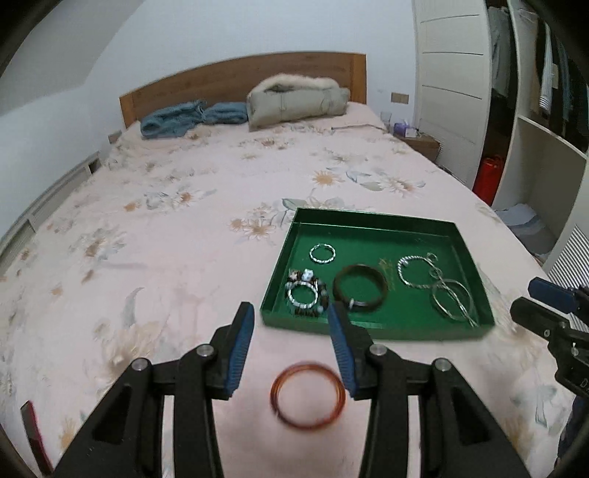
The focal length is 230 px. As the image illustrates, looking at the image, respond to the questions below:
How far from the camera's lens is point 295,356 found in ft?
0.755

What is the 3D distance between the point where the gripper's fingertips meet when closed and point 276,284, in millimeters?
162

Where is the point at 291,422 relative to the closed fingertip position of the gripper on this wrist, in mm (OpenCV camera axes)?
(0, 136, 42)

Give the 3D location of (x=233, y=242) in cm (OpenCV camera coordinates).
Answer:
(-10.2, -0.8, 38.4)

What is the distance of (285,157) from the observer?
70.2 centimetres

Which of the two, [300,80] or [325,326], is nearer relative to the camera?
[325,326]

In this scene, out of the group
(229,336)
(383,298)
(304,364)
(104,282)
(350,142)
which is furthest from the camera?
(350,142)

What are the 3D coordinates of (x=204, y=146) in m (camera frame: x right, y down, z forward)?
(-0.413, -0.480, 0.939)

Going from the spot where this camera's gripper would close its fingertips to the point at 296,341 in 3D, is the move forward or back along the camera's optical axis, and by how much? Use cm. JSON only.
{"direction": "forward", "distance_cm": 11.4}

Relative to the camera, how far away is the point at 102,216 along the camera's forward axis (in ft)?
1.756

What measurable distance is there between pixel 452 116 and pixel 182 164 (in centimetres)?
162.0

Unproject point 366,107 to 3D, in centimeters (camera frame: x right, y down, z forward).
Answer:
(46.6, -87.5, 116.0)

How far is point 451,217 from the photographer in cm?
40.3

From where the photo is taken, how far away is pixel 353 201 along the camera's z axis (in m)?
0.461

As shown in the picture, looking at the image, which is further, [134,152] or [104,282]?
[134,152]

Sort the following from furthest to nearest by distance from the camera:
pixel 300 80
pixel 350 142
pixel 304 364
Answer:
1. pixel 300 80
2. pixel 350 142
3. pixel 304 364

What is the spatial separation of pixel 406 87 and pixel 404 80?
65 millimetres

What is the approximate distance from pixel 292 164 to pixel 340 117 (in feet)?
2.103

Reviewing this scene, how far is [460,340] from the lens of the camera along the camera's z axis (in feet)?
0.693

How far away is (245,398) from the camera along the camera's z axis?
0.194 m

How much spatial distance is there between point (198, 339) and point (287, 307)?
12.0 centimetres

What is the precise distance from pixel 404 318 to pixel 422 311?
32mm

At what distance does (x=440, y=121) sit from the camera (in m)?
1.175

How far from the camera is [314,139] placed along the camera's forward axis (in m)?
0.856

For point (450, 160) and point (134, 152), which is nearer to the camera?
point (134, 152)

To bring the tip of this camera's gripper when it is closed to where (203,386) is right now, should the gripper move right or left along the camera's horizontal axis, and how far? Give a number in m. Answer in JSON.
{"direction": "left", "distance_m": 0.026}

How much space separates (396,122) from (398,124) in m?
0.125
